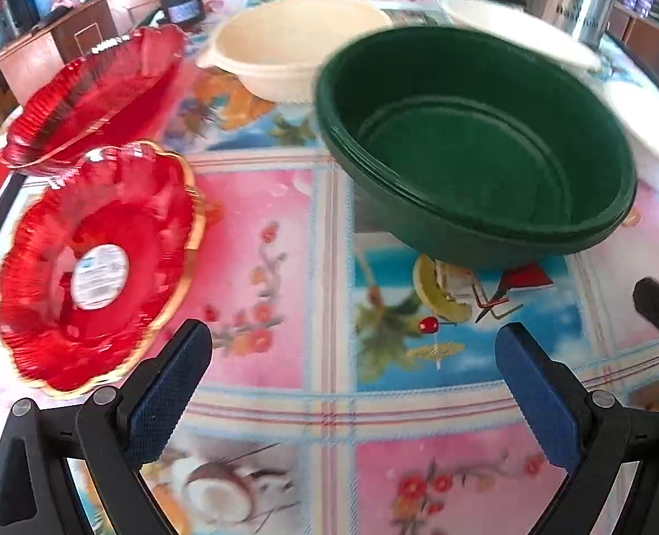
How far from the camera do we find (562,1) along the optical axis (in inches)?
9.95

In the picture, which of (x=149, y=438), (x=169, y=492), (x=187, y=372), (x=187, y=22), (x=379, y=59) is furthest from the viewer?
(x=187, y=22)

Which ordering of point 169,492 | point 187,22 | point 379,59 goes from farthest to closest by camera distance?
point 187,22, point 379,59, point 169,492

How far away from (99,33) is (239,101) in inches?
49.06

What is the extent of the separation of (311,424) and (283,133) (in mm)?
178

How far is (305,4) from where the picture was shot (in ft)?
0.810

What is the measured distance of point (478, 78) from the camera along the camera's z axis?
0.198m

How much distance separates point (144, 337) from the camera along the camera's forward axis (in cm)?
13.1

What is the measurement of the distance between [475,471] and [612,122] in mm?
195

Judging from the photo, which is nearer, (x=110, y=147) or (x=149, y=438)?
(x=149, y=438)

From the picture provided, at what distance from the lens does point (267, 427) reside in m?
0.135

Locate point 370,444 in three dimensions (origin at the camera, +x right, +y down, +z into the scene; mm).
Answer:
(16, 74, 129)

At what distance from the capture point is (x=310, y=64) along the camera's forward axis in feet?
0.603

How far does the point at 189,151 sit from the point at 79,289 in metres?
0.119

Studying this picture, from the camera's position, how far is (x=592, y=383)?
0.422 ft

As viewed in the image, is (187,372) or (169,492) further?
(169,492)

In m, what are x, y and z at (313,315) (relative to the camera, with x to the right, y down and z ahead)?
(-0.008, 0.022, 0.158)

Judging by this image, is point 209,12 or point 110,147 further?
point 209,12

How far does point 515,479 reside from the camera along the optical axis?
11.4 cm

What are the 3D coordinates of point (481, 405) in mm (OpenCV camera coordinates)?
(65, 62, 133)

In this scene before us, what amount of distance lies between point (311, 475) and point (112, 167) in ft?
0.684

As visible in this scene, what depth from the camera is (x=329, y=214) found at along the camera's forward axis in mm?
184

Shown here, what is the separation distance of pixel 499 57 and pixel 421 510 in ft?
0.863
